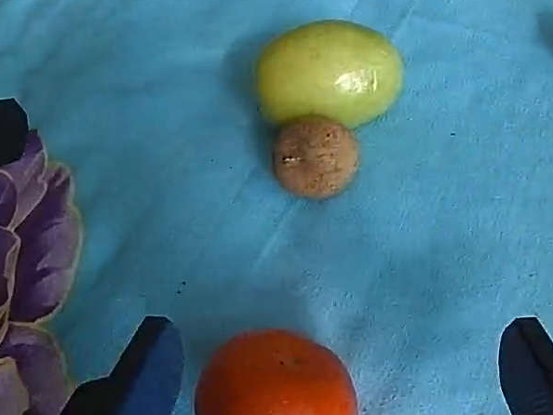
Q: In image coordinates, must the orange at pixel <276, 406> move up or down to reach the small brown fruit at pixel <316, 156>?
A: up
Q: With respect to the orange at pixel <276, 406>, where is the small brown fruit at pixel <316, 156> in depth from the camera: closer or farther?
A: farther
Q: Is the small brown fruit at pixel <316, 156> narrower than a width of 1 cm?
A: No.
